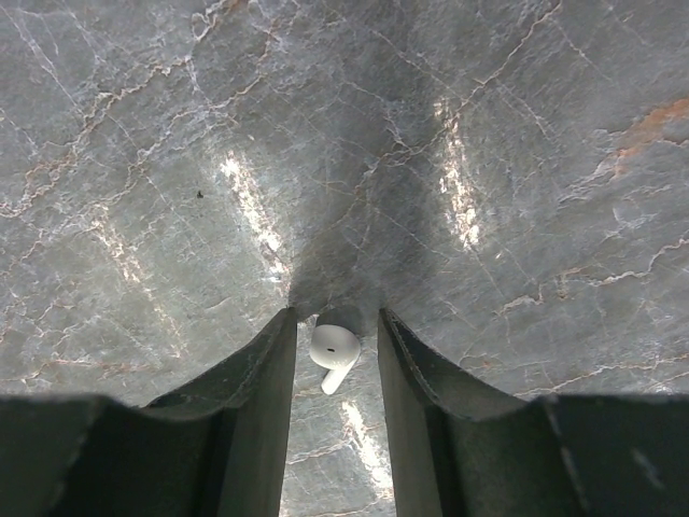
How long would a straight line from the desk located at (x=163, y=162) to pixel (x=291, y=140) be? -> 4.3 cm
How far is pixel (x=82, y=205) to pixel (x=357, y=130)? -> 9.7 cm
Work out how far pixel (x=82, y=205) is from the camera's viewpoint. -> 14.3 cm
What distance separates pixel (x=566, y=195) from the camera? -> 12.9 cm
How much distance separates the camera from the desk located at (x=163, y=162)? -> 13.4 cm
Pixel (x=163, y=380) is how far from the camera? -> 17.3 cm
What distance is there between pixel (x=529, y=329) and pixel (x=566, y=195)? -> 4.9 cm
